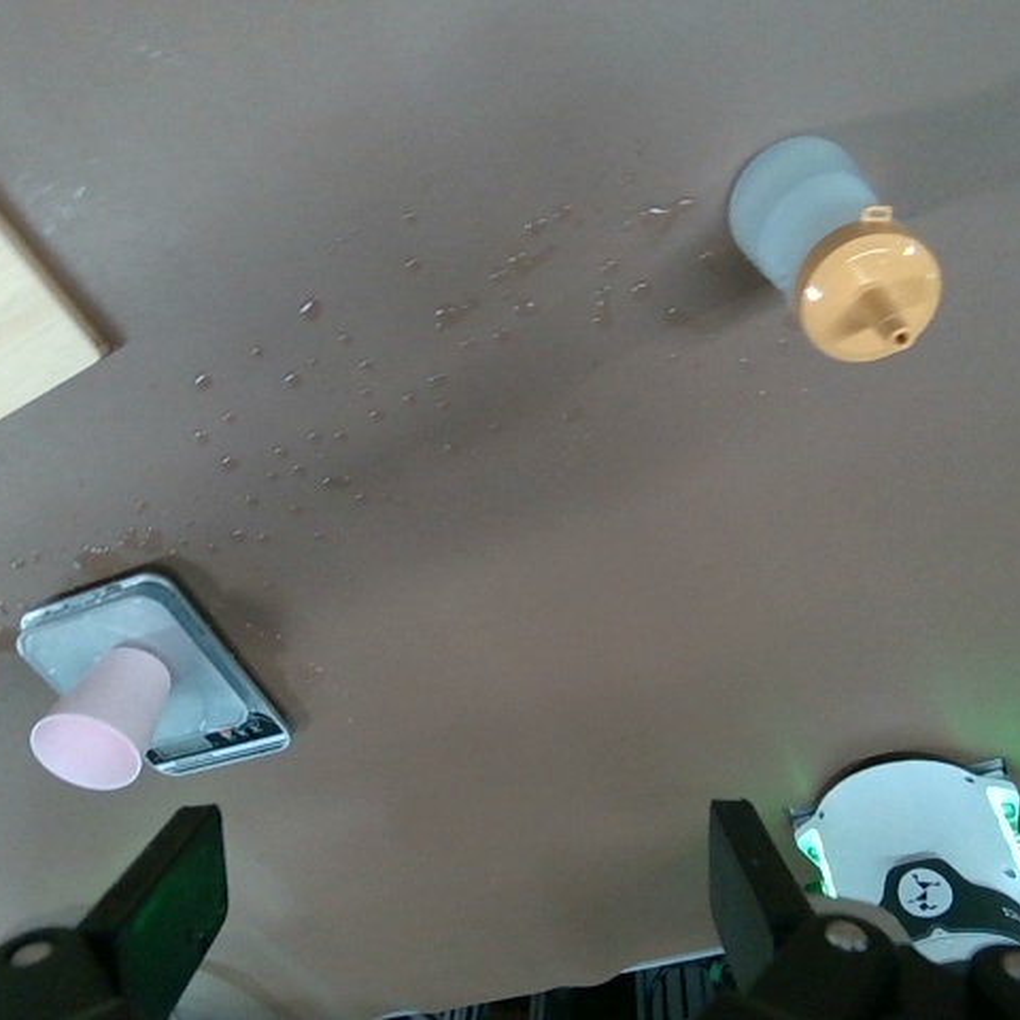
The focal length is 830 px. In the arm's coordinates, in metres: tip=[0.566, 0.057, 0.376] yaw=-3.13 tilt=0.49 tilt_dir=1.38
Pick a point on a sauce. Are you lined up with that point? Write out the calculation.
Sauce: at (827, 232)
Where the gripper would land: (568, 251)
Error right in the image ≈ 0.113 m
Error up in the image ≈ 0.048 m
Image right, in the arm's axes = (cos(yaw), sin(yaw)) = (cos(-3.13), sin(-3.13)) = (-1.000, -0.012)
Image up, in the arm's axes = (-sin(yaw), cos(yaw)) = (0.012, -1.000)
Move = error right × image right + error up × image up = 0.113 × (-1.000, -0.012) + 0.048 × (0.012, -1.000) = (-0.112, -0.049) m
Goal = tip + move = (0.566, 0.057) + (-0.112, -0.049) = (0.454, 0.008) m
Distance to move = √((-0.112)² + (-0.049)²) = 0.122 m
Lined up (within 0.02 m)? 0.122 ≥ 0.02, so no
